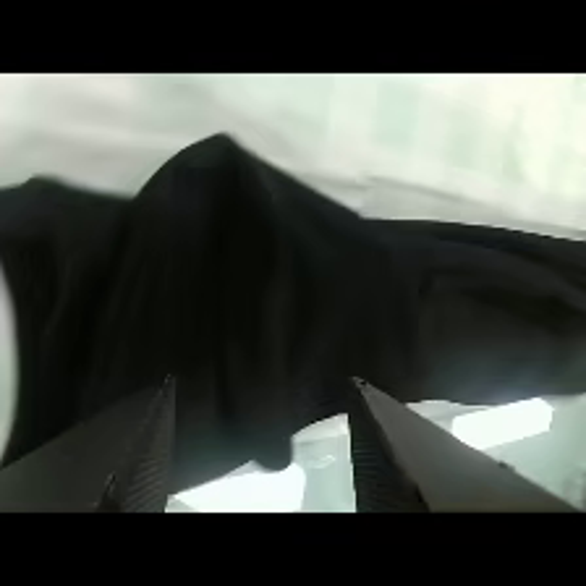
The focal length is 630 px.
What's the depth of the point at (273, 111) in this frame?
Approximately 313 millimetres.
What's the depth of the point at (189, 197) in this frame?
Approximately 292 millimetres.
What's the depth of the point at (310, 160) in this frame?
Approximately 339 millimetres.
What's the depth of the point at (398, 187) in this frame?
Approximately 396 millimetres.
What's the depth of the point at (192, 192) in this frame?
Approximately 292 millimetres.
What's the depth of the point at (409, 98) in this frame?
Approximately 378 millimetres.
